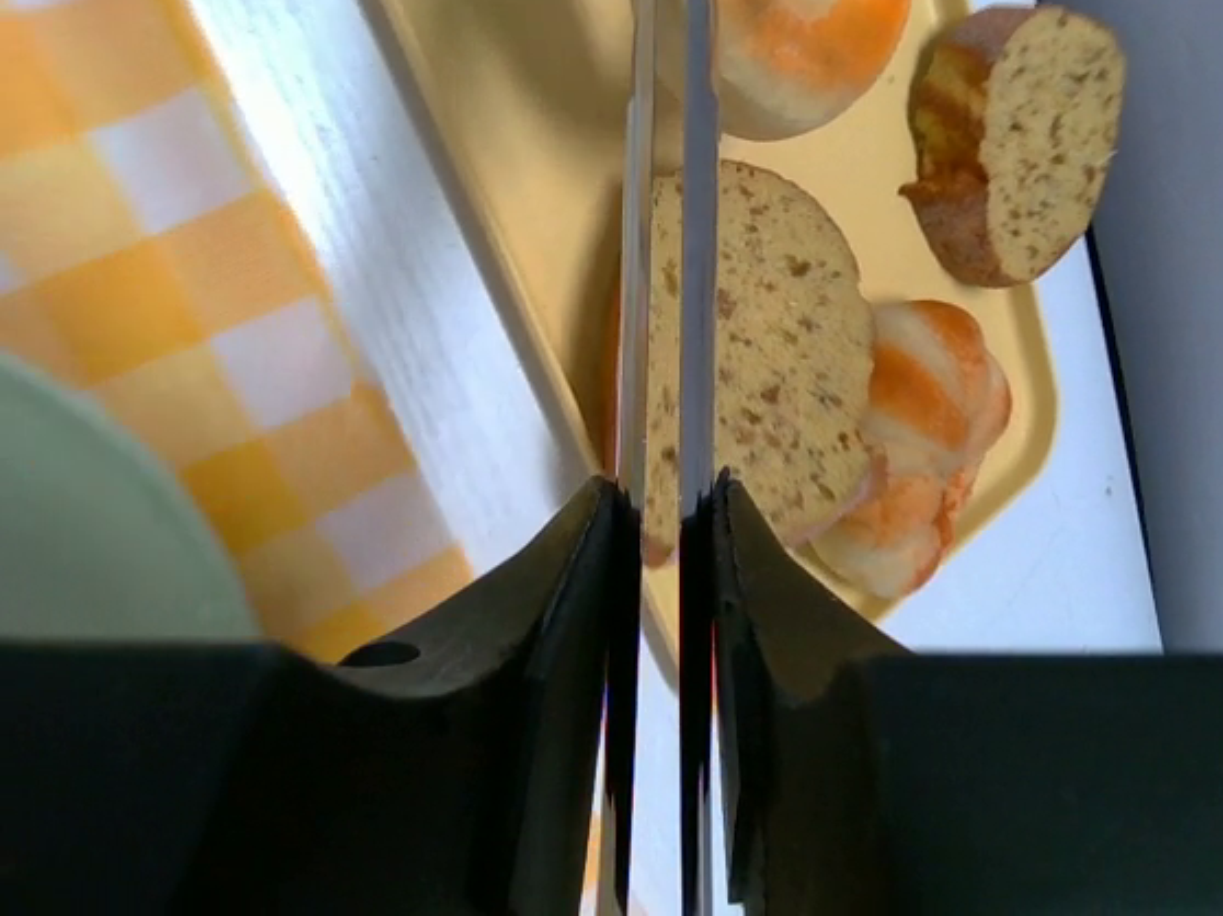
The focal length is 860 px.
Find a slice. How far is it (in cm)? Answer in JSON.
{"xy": [1015, 104], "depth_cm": 32.1}
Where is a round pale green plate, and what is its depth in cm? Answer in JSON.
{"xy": [110, 555], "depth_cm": 18.9}
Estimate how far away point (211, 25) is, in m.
0.200
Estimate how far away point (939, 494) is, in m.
0.299
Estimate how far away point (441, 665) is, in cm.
7.1
